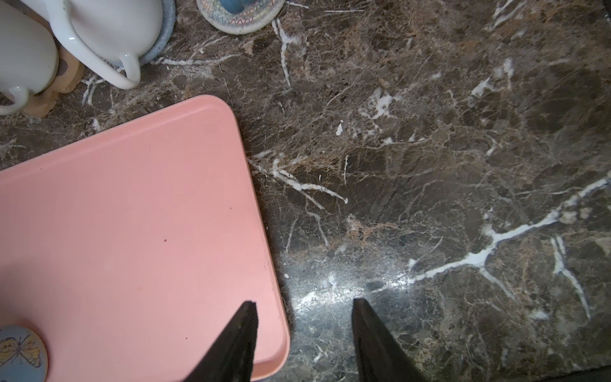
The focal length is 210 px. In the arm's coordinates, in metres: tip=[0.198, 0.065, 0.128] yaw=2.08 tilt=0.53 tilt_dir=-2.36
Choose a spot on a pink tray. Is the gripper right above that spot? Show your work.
Pink tray: pixel (134, 252)
Where the gripper would land: (321, 248)
Gap right in the picture ~ -0.205 m
Gap up in the picture ~ -0.009 m
Picture right, in the arm's axes = (cos(yaw), sin(yaw)) = (cos(2.08), sin(2.08)) = (-0.487, 0.873)
Picture up, in the arm's axes = (-sin(yaw), cos(yaw)) = (-0.873, -0.487)
Move = gap right * picture right + gap up * picture up = -0.205 * (-0.487, 0.873) + (-0.009) * (-0.873, -0.487) = (0.108, -0.175) m
Target = tip + move = (0.198, 0.065) + (0.108, -0.175) = (0.306, -0.110) m
Distance to move = sqrt(0.108**2 + (-0.175)**2) = 0.206 m
Lined up (within 0.02 m)? 0.206 >= 0.02, so no
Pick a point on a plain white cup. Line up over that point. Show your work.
Plain white cup: pixel (111, 29)
Where the gripper would land: (321, 248)
Gap right in the picture ~ -0.188 m
Gap up in the picture ~ 0.191 m
Picture right, in the arm's axes = (cos(yaw), sin(yaw)) = (cos(2.08), sin(2.08)) = (-0.487, 0.873)
Picture up, in the arm's axes = (-sin(yaw), cos(yaw)) = (-0.873, -0.487)
Move = gap right * picture right + gap up * picture up = -0.188 * (-0.487, 0.873) + 0.191 * (-0.873, -0.487) = (-0.075, -0.257) m
Target = tip + move = (0.198, 0.065) + (-0.075, -0.257) = (0.123, -0.192) m
Distance to move = sqrt((-0.075)**2 + (-0.257)**2) = 0.268 m
Lined up before moving (within 0.02 m)? 0.268 >= 0.02, so no
